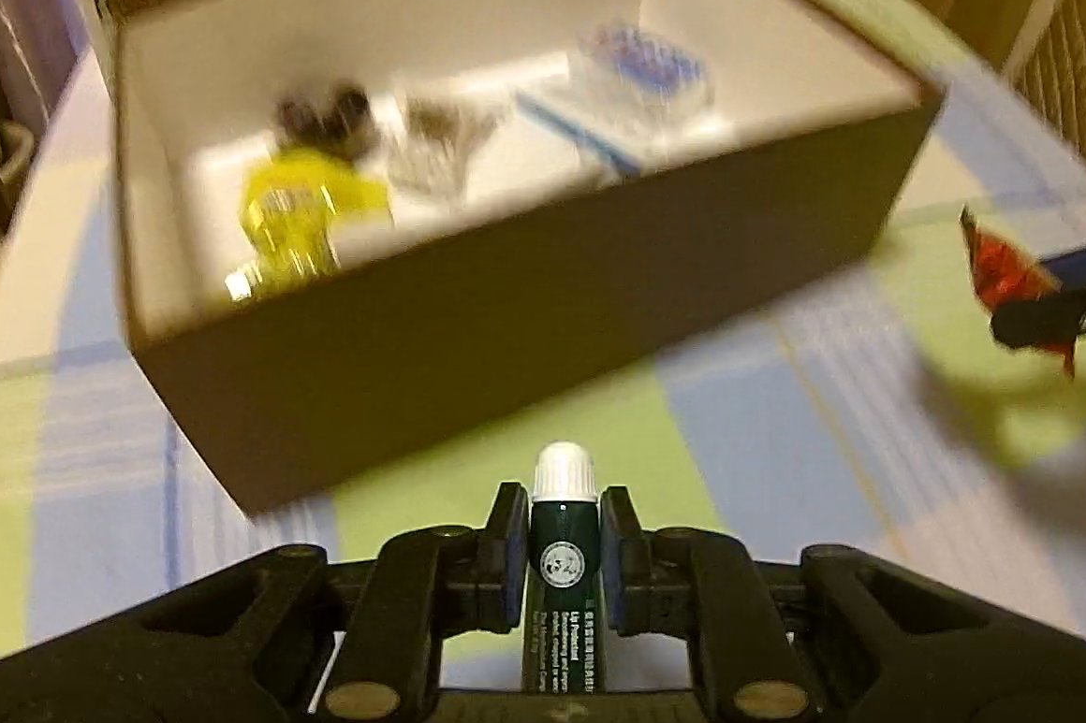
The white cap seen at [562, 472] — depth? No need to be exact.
I'd say 15 cm.

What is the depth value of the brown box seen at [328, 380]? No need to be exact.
I'd say 21 cm.

